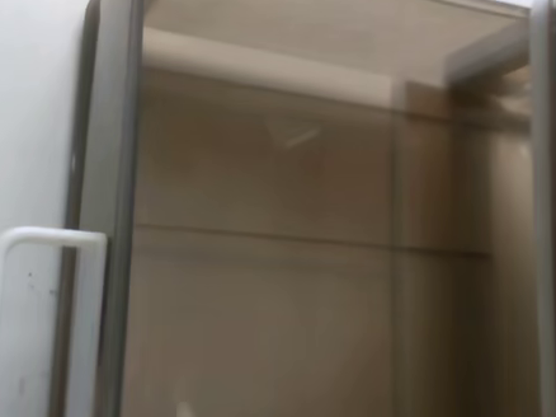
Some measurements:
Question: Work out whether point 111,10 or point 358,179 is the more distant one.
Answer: point 358,179

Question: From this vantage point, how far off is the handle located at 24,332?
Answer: around 29.1 cm

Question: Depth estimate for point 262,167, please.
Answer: around 34.7 cm

